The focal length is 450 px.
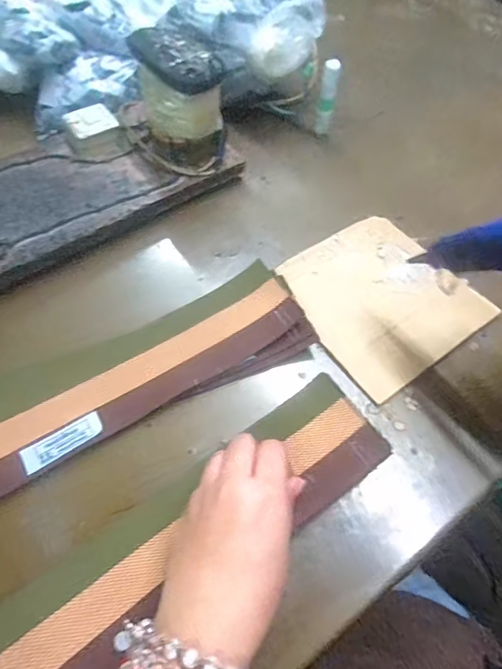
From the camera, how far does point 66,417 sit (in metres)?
0.345

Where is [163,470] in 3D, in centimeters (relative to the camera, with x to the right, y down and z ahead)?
(-6.6, 10.2, 33.9)

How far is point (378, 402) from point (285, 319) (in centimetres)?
10.3

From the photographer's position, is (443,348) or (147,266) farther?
(147,266)

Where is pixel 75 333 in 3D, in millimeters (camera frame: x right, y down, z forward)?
(-165, -1, 424)

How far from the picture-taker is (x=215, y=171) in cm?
46.8

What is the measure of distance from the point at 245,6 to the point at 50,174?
27.0 cm

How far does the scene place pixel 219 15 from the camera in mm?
460

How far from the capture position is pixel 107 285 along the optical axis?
1.419 feet

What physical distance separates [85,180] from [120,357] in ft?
0.599

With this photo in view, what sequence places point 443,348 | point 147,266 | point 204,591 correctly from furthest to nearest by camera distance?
point 147,266 > point 443,348 > point 204,591

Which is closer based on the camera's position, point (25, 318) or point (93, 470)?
point (93, 470)

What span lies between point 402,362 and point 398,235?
145 mm

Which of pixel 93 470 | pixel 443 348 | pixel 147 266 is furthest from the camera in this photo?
pixel 147 266

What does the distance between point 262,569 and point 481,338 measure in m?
0.289

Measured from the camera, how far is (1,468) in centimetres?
32.1

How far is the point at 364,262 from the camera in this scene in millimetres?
439

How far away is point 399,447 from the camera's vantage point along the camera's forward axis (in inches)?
13.86

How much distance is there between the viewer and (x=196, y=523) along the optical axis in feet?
0.837

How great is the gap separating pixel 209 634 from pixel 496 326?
0.345 meters

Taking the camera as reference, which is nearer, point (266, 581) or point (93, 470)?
point (266, 581)

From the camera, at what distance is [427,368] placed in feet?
1.255

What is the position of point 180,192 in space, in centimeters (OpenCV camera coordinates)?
(-7.1, -14.2, 45.3)
